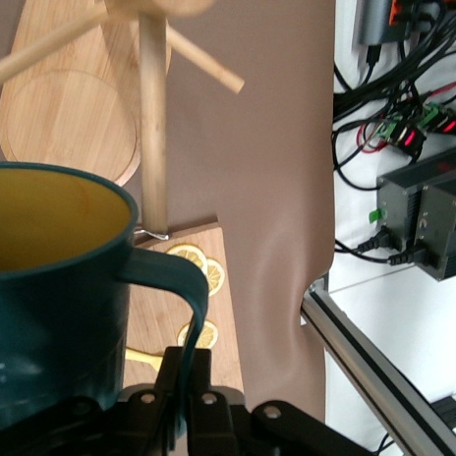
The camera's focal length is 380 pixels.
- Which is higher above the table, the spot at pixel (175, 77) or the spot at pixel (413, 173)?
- The spot at pixel (413, 173).
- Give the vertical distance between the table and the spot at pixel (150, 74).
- Approximately 0.202 m.
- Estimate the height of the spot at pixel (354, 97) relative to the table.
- Approximately 0.026 m.
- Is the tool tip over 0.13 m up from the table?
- Yes.
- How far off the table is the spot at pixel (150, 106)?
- Approximately 0.212 m.
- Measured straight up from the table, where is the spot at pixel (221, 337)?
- Approximately 0.017 m.
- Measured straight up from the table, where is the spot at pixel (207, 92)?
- Approximately 0.000 m.
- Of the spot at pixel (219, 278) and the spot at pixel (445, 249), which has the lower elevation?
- The spot at pixel (219, 278).
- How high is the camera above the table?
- Approximately 0.405 m.
